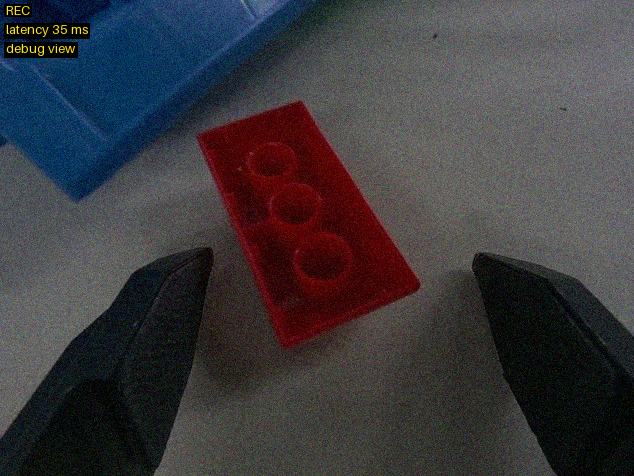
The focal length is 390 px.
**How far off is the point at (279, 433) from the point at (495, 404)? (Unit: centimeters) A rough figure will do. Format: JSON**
{"result_cm": 5}

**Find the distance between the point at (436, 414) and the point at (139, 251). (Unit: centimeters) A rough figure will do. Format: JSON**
{"result_cm": 9}

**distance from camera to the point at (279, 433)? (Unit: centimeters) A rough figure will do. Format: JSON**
{"result_cm": 9}

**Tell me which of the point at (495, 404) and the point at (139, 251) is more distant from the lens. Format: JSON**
{"result": "point at (139, 251)"}

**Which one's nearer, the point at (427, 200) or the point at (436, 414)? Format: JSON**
{"result": "point at (436, 414)"}

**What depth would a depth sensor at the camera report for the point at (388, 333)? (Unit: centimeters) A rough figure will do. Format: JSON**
{"result_cm": 10}

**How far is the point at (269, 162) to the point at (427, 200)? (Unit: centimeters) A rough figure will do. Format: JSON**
{"result_cm": 5}

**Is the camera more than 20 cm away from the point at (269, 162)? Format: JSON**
{"result": false}

